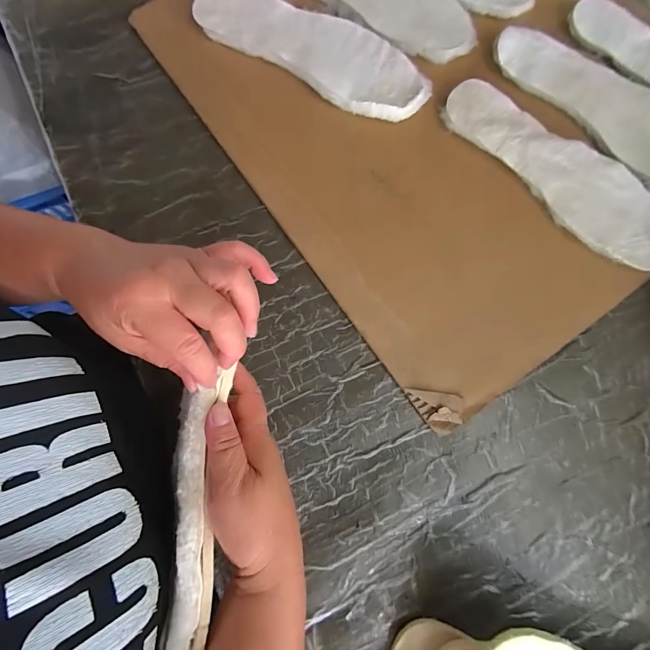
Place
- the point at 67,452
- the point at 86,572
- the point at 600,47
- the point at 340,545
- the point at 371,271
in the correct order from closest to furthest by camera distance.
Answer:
the point at 86,572 → the point at 67,452 → the point at 340,545 → the point at 371,271 → the point at 600,47

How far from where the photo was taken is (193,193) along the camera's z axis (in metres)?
0.388

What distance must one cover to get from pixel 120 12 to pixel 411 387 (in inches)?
22.02

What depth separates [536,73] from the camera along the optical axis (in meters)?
0.400

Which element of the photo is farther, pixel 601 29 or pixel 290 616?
pixel 601 29

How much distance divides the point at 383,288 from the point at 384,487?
7.52 inches

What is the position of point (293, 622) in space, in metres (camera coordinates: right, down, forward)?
(-0.019, 0.175, 0.212)

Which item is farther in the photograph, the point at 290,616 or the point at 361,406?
the point at 361,406

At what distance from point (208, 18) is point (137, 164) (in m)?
0.191

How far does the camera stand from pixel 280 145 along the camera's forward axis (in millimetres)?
390

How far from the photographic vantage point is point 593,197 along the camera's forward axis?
0.372m

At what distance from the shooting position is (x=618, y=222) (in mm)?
367

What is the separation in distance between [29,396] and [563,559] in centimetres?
43.5

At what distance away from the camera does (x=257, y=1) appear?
40.8 centimetres

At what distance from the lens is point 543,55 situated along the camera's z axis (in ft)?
1.320

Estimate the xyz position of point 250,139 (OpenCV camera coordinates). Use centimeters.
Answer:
(-8.2, -20.7, 39.5)

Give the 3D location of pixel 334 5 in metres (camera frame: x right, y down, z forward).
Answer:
(0.011, -0.381, 0.421)

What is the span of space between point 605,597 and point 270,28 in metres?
0.667

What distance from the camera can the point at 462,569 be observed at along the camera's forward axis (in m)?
0.320

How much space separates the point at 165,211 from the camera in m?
0.385

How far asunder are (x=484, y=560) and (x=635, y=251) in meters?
0.337

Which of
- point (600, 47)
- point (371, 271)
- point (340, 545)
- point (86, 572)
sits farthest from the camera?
point (600, 47)

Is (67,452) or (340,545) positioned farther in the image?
(340,545)
